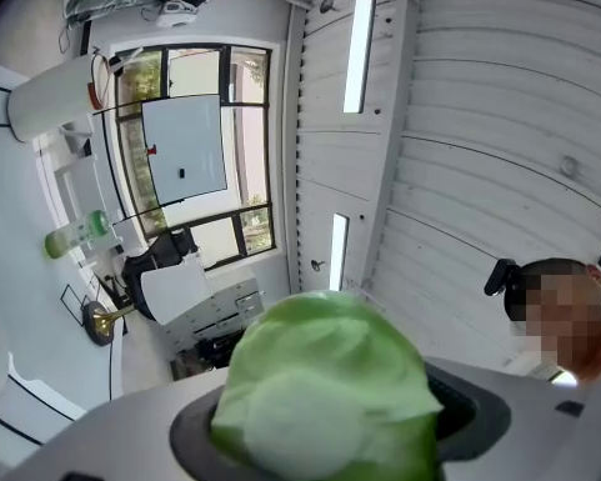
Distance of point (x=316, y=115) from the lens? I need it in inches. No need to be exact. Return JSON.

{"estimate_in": 99}

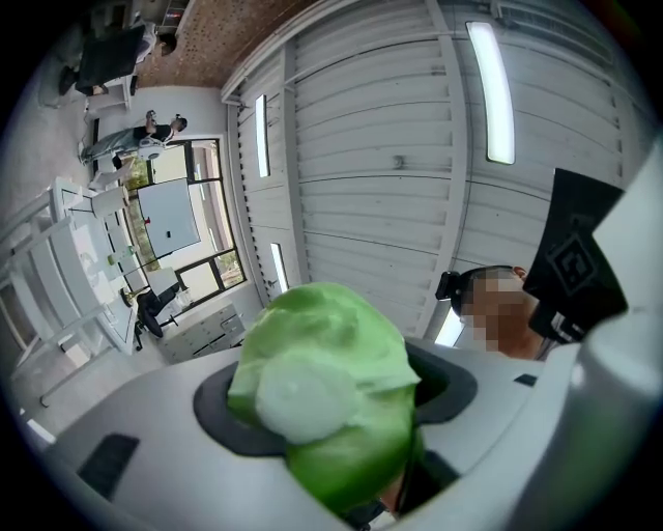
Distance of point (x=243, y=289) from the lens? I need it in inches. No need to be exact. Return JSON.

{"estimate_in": 151}

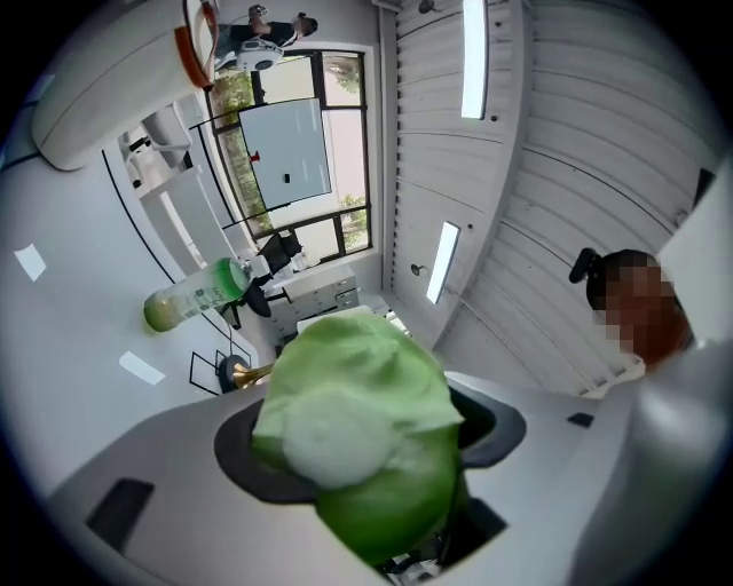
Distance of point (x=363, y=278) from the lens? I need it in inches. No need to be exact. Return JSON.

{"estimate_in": 159}

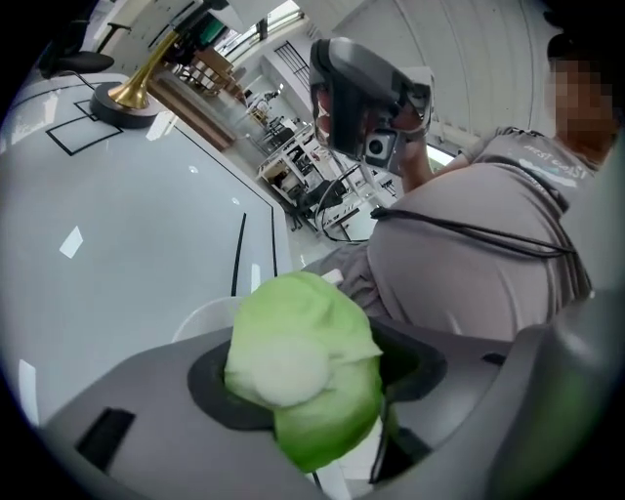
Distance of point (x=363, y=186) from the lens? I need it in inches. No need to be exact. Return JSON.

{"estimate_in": 134}

